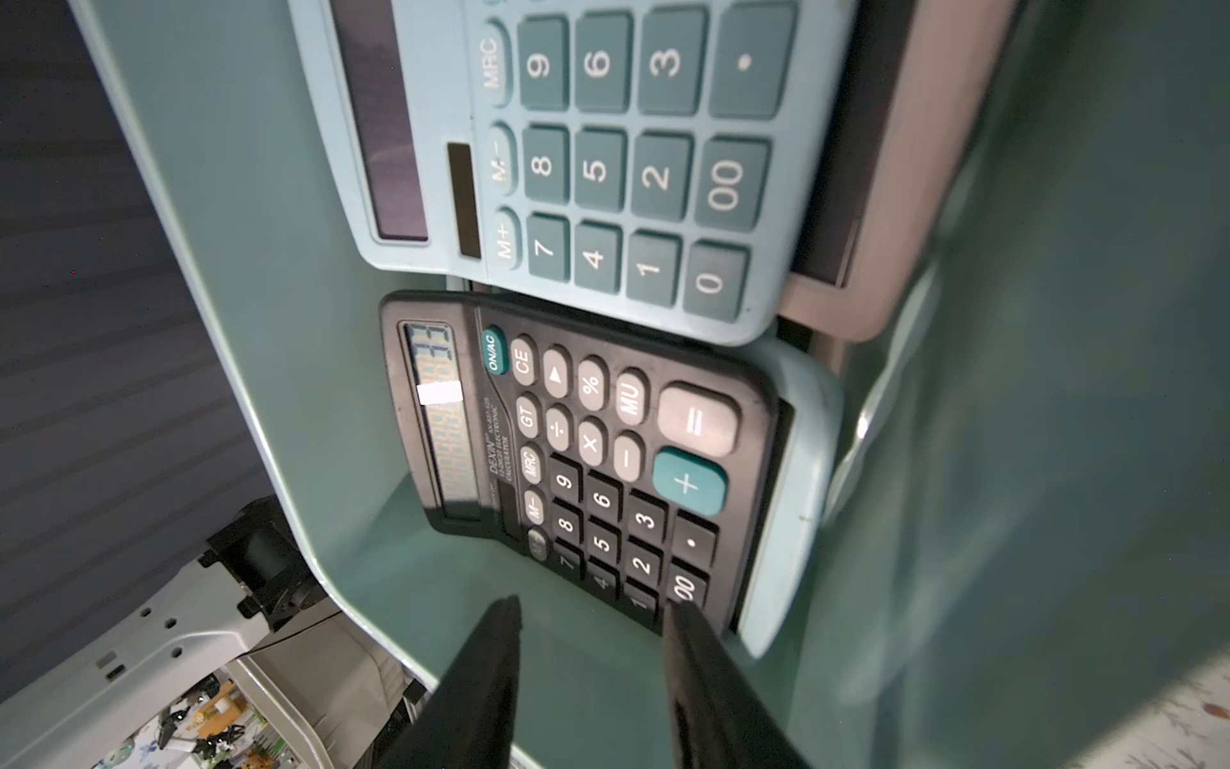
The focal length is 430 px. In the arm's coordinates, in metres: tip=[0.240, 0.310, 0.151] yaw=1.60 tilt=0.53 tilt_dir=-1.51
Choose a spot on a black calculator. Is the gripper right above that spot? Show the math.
Black calculator: pixel (584, 466)
Where the gripper would land: (683, 480)
Offset right in the picture ≈ -0.038 m
Offset up in the picture ≈ -0.013 m (as if seen from straight overhead; perspective puts the point's pixel above the landing spot)
Picture right, in the arm's axes = (cos(yaw), sin(yaw)) = (cos(1.60), sin(1.60)) = (-0.029, 1.000)
Picture up, in the arm's axes = (-sin(yaw), cos(yaw)) = (-1.000, -0.029)
Move = offset right * picture right + offset up * picture up = -0.038 * (-0.029, 1.000) + (-0.013) * (-1.000, -0.029) = (0.014, -0.038) m
New position = tip + move = (0.240, 0.310) + (0.014, -0.038) = (0.254, 0.272) m
Length of the move = sqrt(0.014^2 + (-0.038)^2) = 0.040 m
Lined up (within 0.02 m)? 0.040 >= 0.02, so no
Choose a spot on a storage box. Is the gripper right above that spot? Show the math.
Storage box: pixel (268, 332)
Where the gripper would land: (683, 480)
Offset right in the picture ≈ -0.141 m
Offset up in the picture ≈ 0.031 m
Picture right, in the arm's axes = (cos(yaw), sin(yaw)) = (cos(1.60), sin(1.60)) = (-0.029, 1.000)
Picture up, in the arm's axes = (-sin(yaw), cos(yaw)) = (-1.000, -0.029)
Move = offset right * picture right + offset up * picture up = -0.141 * (-0.029, 1.000) + 0.031 * (-1.000, -0.029) = (-0.027, -0.142) m
New position = tip + move = (0.240, 0.310) + (-0.027, -0.142) = (0.213, 0.168) m
Length of the move = sqrt((-0.027)^2 + (-0.142)^2) = 0.145 m
Lined up (within 0.02 m)? 0.145 >= 0.02, so no
